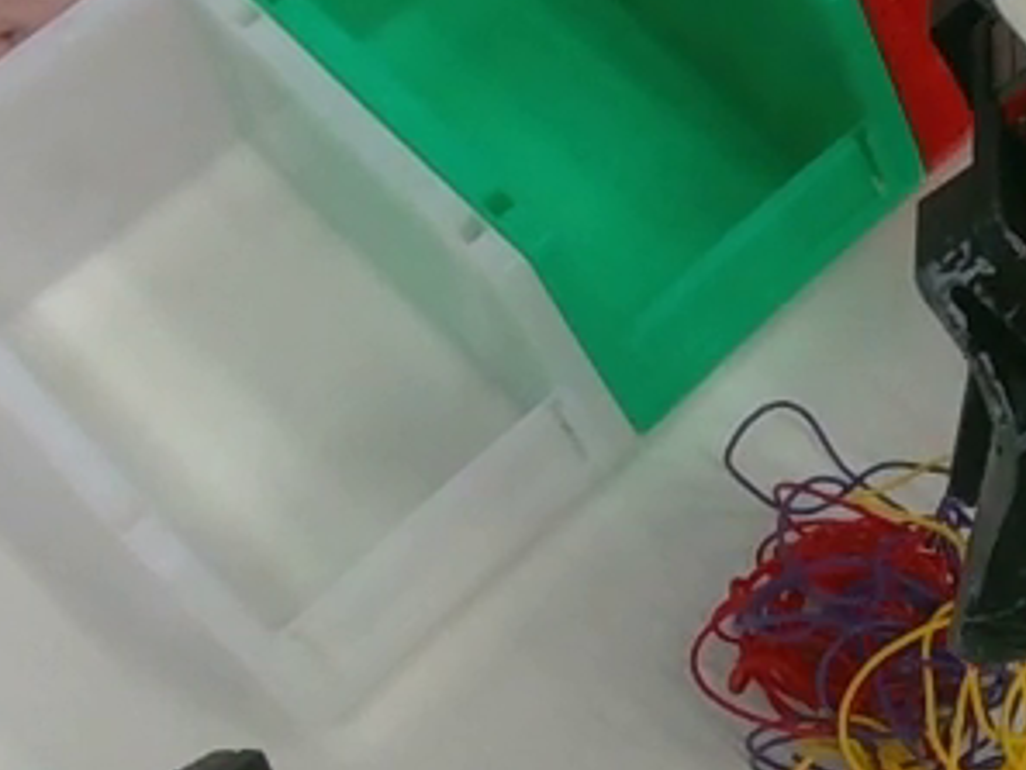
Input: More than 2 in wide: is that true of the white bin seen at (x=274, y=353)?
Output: yep
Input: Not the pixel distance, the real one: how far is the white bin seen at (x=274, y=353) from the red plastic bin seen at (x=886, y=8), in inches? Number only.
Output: 8.1
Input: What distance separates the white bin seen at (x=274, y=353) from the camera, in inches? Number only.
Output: 17.8
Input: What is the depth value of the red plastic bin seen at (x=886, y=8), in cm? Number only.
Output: 41.3
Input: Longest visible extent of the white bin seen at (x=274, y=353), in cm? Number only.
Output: 18.5
